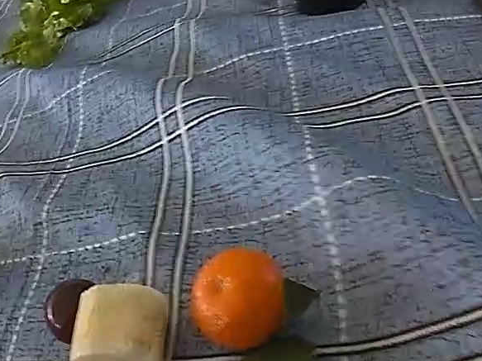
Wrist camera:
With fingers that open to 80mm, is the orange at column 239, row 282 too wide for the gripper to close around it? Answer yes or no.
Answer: No
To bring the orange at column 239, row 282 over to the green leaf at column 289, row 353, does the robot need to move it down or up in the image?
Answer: Down
